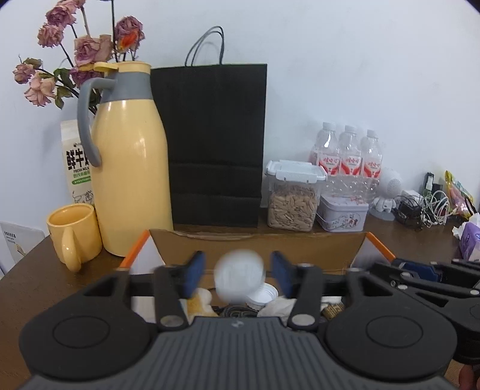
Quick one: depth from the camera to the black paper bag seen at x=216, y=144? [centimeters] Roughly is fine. 42
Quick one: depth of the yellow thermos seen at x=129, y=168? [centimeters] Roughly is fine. 29
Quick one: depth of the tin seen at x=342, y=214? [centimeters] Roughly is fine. 44
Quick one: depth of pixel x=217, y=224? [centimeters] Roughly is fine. 47
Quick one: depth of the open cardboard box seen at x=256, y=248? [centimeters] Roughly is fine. 30
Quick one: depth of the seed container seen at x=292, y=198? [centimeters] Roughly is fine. 43
